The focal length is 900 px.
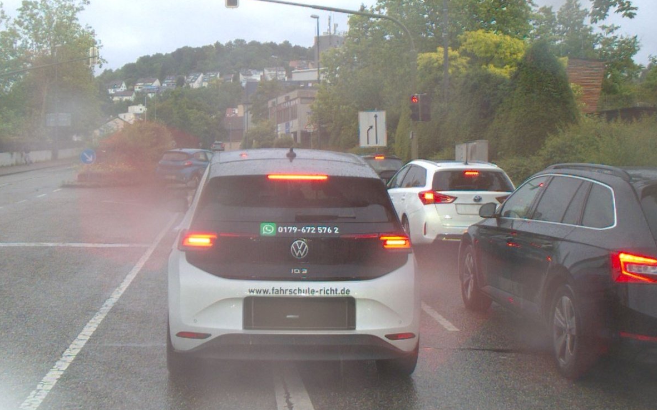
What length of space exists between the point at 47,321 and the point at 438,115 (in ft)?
84.3

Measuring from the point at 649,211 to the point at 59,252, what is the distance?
979cm

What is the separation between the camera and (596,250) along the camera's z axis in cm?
626

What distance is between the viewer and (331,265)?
5.79 m

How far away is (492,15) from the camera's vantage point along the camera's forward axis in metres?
58.3

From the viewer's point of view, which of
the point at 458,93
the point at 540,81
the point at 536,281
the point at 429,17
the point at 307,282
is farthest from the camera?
the point at 429,17

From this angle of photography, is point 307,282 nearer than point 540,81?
Yes

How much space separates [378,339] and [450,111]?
87.4 feet

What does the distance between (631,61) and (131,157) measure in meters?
56.8

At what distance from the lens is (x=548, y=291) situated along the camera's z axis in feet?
23.2

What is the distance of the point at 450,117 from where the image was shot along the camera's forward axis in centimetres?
3163

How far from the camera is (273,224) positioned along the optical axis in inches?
230

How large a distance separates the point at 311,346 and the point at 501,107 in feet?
76.1

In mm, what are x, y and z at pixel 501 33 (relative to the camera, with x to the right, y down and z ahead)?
(9633, -9182, 50718)

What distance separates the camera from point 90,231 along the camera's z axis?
1692cm

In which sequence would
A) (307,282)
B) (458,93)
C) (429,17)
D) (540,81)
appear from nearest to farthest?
1. (307,282)
2. (540,81)
3. (458,93)
4. (429,17)

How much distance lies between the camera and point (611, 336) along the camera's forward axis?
5953 millimetres

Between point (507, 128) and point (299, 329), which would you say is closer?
point (299, 329)

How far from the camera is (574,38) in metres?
77.2

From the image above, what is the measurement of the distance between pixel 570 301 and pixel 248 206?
2.45m

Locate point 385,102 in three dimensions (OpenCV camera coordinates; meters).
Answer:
(2.92, -5.05, 46.62)

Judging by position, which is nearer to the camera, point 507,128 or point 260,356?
point 260,356

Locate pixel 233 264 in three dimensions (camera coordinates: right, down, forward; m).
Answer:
(-0.62, 0.37, 5.86)
